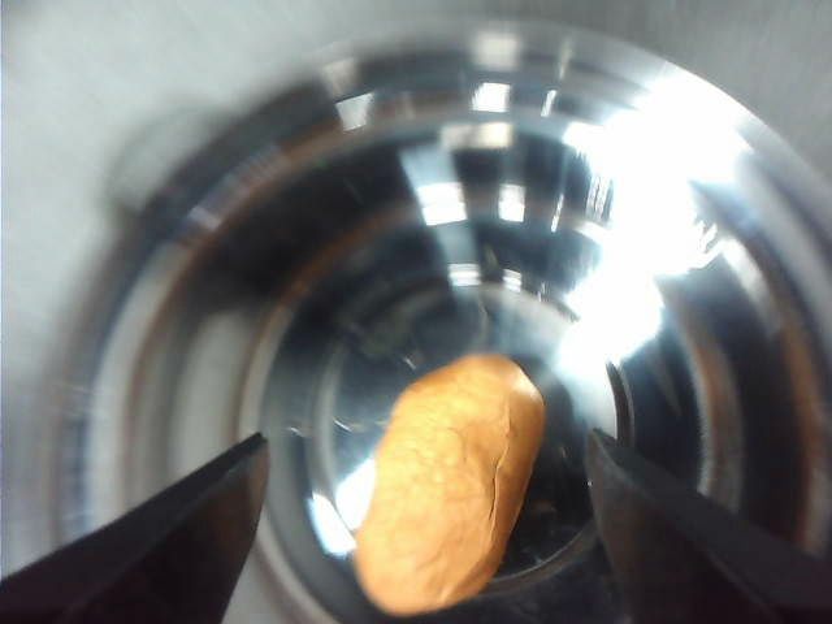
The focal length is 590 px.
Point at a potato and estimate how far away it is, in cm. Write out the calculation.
Position in the image: (460, 442)
Edge pixels: (376, 463), (519, 507)
Apparent size = sqrt((519 - 376)^2 + (507 - 463)^2) = 150 px
Real size ≈ 4.7 cm
Distance = focal length * real size / apparent size = 590 * 4.7 / 150 = 18.5 cm
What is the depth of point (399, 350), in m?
0.266
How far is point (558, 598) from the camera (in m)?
0.221
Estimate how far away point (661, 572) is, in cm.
9.4
